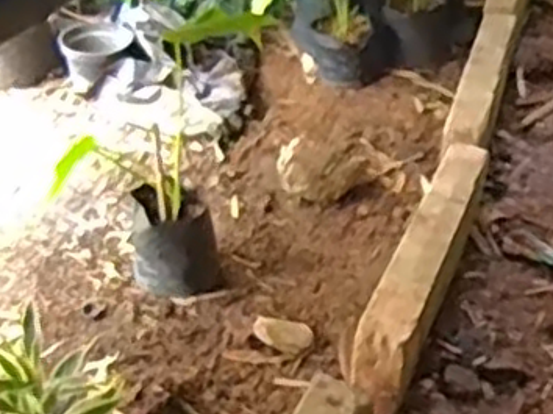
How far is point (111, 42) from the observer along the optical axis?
2158 mm

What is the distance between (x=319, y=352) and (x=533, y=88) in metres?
0.933

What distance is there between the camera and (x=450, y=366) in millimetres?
1435

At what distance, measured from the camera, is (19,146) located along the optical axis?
215.6 centimetres

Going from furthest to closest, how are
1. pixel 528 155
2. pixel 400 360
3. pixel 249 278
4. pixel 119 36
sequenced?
pixel 119 36
pixel 528 155
pixel 249 278
pixel 400 360

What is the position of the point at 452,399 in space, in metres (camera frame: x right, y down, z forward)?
(0.254, 0.277, 1.381)

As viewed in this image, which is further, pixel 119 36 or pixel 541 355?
pixel 119 36

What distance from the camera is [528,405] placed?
137.0 centimetres

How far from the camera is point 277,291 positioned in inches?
64.05

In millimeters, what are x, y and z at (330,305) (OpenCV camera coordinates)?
(89, 163, 1583)

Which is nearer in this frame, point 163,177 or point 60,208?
point 163,177

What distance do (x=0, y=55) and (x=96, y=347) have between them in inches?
36.26

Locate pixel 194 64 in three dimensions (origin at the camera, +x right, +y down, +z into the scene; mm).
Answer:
(-188, -326, 2181)

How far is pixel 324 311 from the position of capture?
1566 millimetres

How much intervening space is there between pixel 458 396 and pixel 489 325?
0.527 ft

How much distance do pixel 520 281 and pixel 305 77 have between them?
0.896 m

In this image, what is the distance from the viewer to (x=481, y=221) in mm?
1715

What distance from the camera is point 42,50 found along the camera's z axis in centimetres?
221.8

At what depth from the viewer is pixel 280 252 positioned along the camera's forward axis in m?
1.721

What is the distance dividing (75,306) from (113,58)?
75.6 centimetres

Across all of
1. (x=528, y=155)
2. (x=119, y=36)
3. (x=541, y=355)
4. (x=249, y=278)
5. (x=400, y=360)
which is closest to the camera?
(x=400, y=360)

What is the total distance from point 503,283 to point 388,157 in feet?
1.641

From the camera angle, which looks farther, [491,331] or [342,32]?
[342,32]
